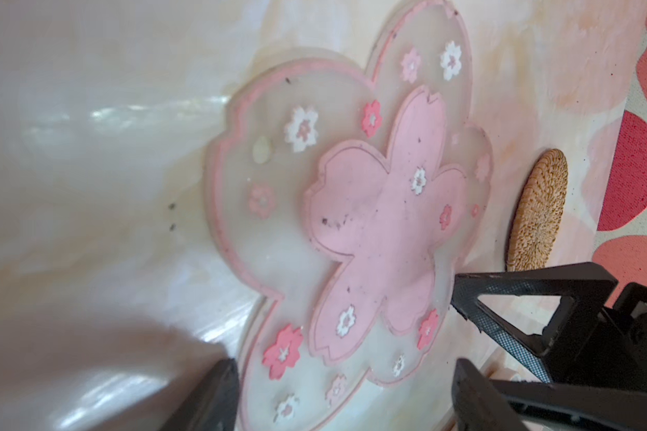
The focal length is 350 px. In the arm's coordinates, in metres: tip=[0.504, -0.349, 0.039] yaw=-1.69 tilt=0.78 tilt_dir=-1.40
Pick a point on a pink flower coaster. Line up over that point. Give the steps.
Pink flower coaster: pixel (359, 205)
Where the gripper would land: (290, 333)
Error right in the picture ~ 0.030 m
Error up in the picture ~ 0.033 m
Picture right, in the arm's axes = (cos(yaw), sin(yaw)) = (cos(-1.69), sin(-1.69)) = (-0.119, -0.993)
Picture up, in the arm's axes = (-sin(yaw), cos(yaw)) = (0.993, -0.119)
Move = error right * picture right + error up * picture up = 0.030 * (-0.119, -0.993) + 0.033 * (0.993, -0.119) = (0.029, -0.034) m
New position = tip + move = (0.504, -0.349) + (0.029, -0.034) = (0.533, -0.383) m
Length of the move = sqrt(0.029**2 + (-0.034)**2) = 0.045 m
Lined up already (within 0.02 m)? 0.045 >= 0.02, so no
